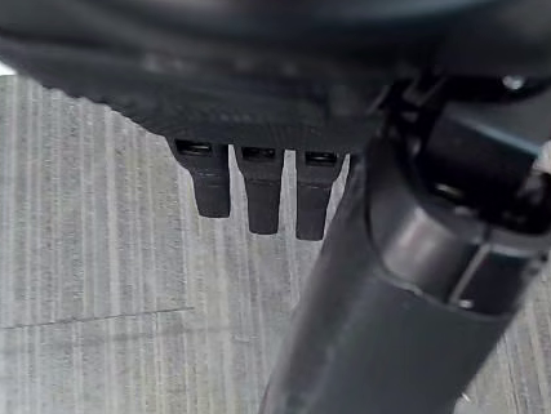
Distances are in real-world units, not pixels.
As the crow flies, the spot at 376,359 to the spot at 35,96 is 0.817 m.
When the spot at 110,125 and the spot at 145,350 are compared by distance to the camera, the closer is the spot at 145,350.
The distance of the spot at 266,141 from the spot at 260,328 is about 0.526 m.
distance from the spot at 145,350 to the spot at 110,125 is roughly 0.370 m
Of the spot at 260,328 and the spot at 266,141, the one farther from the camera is the spot at 260,328.
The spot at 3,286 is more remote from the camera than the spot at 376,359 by 0.581 m.
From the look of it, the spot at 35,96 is 0.733 m from the camera.
